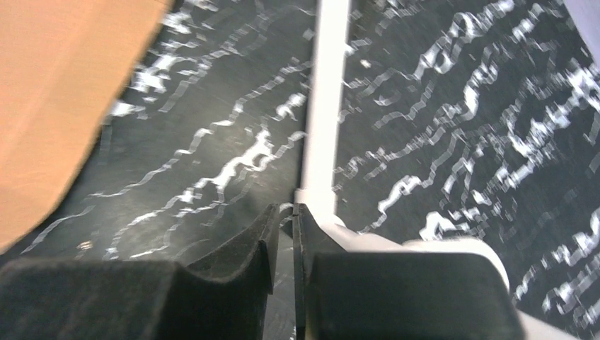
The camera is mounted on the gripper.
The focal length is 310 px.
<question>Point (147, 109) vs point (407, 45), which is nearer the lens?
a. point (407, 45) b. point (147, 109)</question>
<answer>b.</answer>
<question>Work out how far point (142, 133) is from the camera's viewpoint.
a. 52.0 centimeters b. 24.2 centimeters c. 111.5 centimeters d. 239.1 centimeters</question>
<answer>b.</answer>
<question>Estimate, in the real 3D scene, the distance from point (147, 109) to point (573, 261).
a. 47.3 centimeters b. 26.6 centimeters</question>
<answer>a.</answer>
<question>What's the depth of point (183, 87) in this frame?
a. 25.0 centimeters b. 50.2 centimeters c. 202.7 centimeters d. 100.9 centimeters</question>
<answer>a.</answer>
